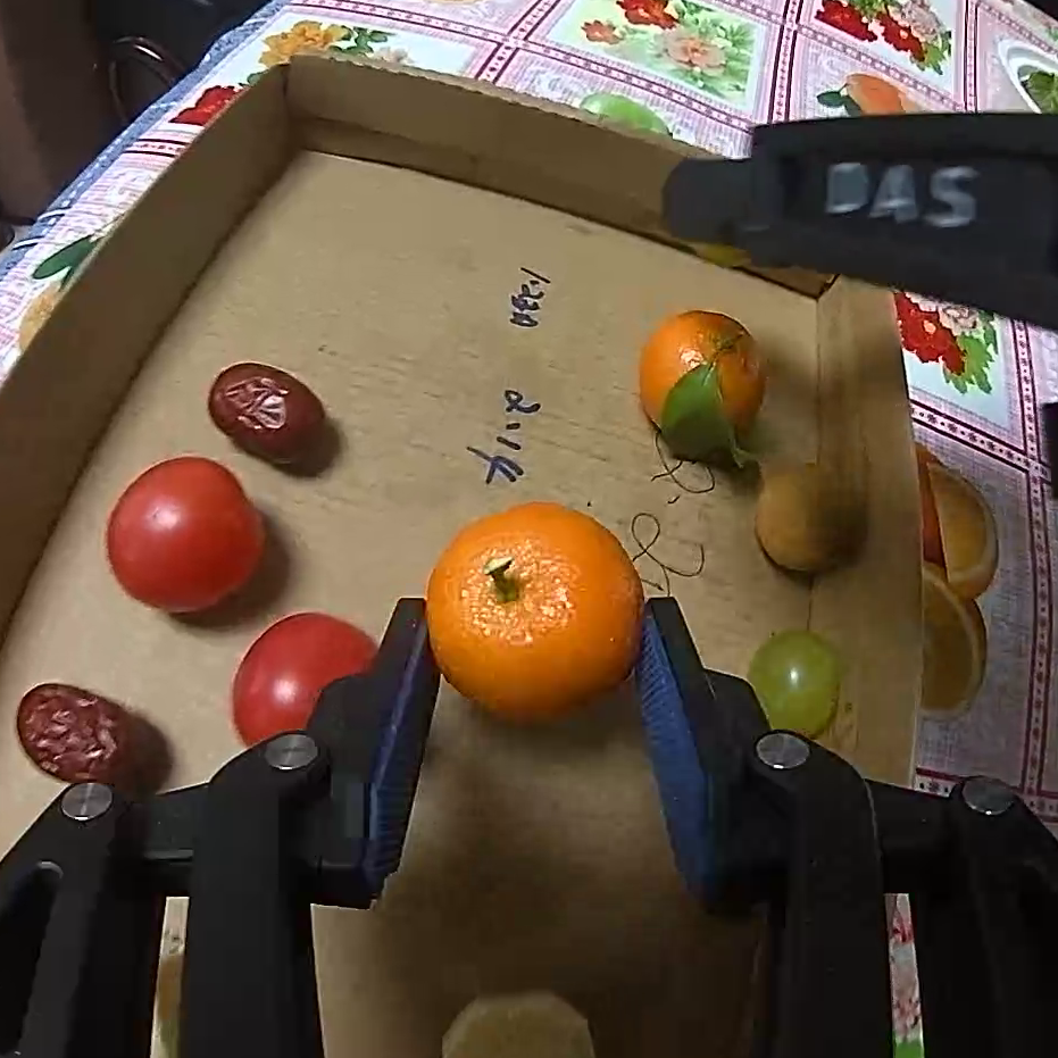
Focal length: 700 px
Q: In the photo, does the cardboard tray at x=139, y=281 lie right or left of the green grape?
A: left
Q: The leafed tangerine at x=700, y=374 is the goal: which vertical direction on screen gets the green grape there?
A: up
Q: If the robot picked up the cardboard tray at x=139, y=281 and carried it to the orange tangerine at x=532, y=609, would that object end up farther from the camera or closer to it than where it started?
A: closer
Q: Compared with the cardboard tray at x=139, y=281, is the orange tangerine at x=532, y=609 on the right or the left in the picture?
A: right
Q: which way would the brown longan have to go, left or right, to be in the middle of the frame horizontally?
A: left
Q: Would the gripper, opening to 0.05 meters, be too small for the orange tangerine at x=532, y=609? True or false?
A: false
Q: The cardboard tray at x=139, y=281 remains still. In the picture, must the brown longan travel down or up to get to it?
A: up
Q: the spot where the leafed tangerine at x=700, y=374 is: what camera-relative move (left/right, up/down, forward/back) gets the orange tangerine at x=532, y=609 there? (in m) Count right and down and forward as positive.
A: 0.040, -0.041, 0.060
